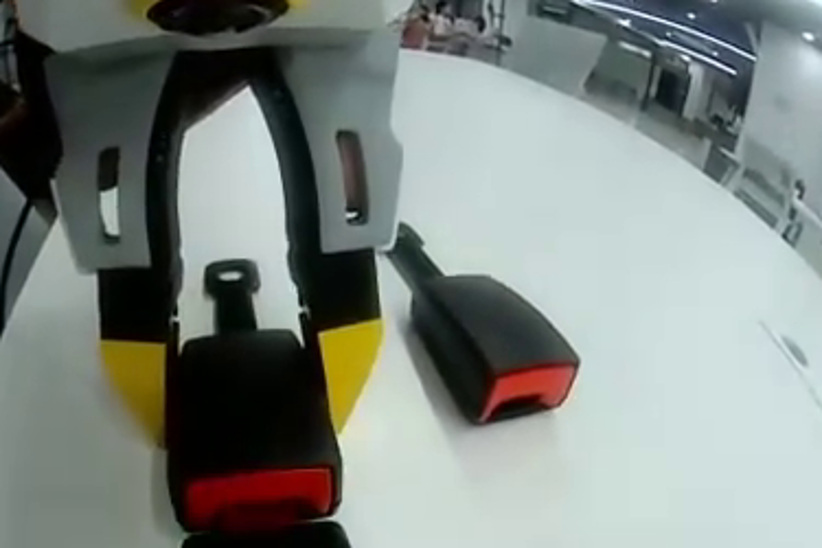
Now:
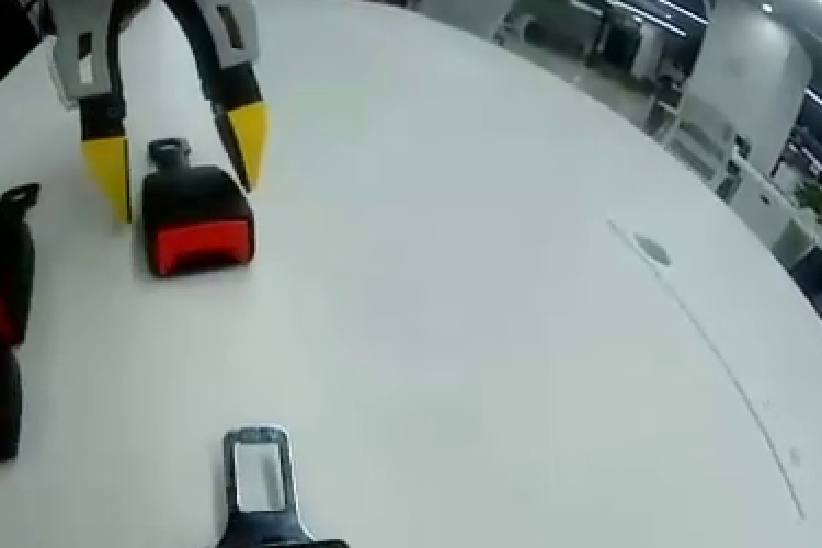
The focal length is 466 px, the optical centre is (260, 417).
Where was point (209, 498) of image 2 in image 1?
out of view
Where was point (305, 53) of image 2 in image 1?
[456, 122]
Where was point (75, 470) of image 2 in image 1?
out of view
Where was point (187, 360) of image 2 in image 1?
[519, 526]
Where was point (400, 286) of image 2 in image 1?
[653, 425]
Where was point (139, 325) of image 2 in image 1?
[456, 479]
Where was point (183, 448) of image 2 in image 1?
out of view
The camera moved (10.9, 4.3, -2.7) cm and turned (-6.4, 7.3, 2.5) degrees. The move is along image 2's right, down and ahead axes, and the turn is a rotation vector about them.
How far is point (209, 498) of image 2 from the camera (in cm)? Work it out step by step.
Same point in image 1: out of view, so can't triangulate
Estimated depth ≈ 15.9 cm
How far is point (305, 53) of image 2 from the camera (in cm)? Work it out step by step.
Same point in image 1: (456, 122)
Lens distortion: too large to triangulate
Estimated depth ≈ 45.9 cm
